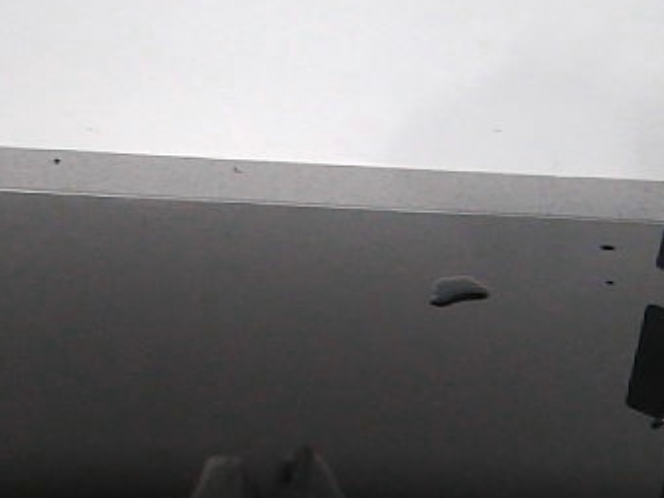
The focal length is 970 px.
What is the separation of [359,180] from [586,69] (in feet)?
0.48

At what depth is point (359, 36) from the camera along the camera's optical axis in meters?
0.56

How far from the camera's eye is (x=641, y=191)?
577 mm

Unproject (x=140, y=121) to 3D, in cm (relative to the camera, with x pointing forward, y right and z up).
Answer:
(56.2, -11.2, 7.5)

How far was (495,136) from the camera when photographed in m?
0.59

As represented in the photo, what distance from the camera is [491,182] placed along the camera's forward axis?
22.71 inches

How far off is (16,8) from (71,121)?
0.07m

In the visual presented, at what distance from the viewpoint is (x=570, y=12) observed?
0.56 m

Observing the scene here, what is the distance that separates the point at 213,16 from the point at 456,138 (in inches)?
6.30

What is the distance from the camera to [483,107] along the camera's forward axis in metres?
0.58

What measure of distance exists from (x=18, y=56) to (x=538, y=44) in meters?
0.30

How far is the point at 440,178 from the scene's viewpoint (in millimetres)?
577

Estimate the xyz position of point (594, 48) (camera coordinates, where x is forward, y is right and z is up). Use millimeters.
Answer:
(572, 150, 115)

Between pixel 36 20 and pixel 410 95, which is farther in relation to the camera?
pixel 410 95

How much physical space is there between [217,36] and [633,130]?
0.829ft

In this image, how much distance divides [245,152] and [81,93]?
101 mm

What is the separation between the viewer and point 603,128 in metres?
0.59

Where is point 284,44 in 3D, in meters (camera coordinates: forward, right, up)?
(0.552, -0.027, 0.117)

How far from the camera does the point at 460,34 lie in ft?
1.84
